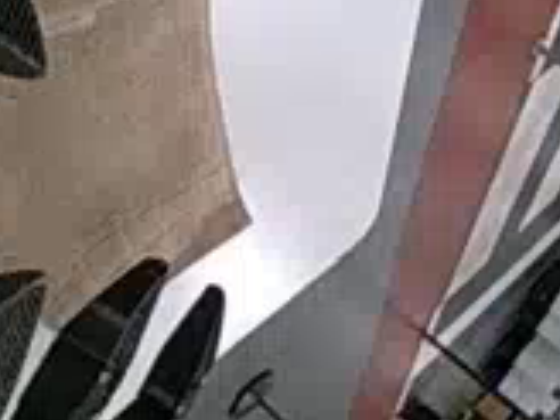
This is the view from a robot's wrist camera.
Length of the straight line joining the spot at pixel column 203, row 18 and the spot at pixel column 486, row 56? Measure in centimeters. 290.2 cm
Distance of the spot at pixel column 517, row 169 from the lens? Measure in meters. 4.449 m
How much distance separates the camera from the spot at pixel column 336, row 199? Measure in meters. 0.699 m
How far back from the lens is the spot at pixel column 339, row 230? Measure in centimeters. 75.4 cm
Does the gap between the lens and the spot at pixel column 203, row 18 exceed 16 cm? yes
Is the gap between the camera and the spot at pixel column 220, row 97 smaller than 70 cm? yes
